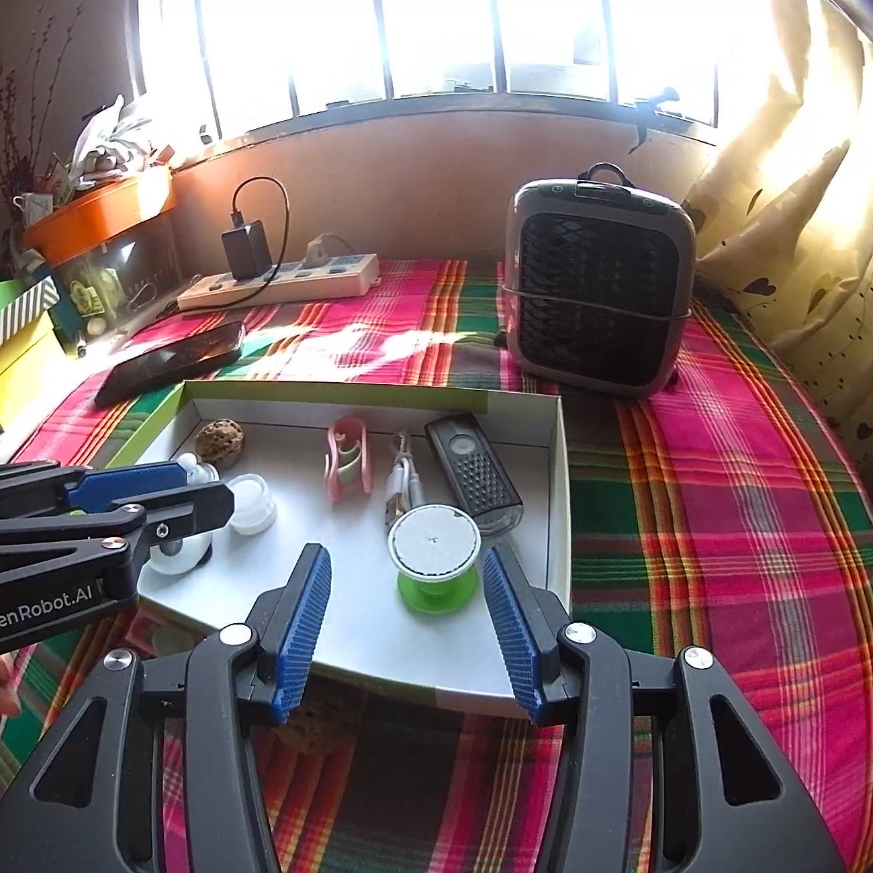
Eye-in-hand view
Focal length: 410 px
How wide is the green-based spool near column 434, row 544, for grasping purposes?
1.2 in
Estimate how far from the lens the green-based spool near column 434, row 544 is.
5.8 in
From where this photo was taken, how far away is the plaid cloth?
6.5 in
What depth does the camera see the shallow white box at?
5.9 in
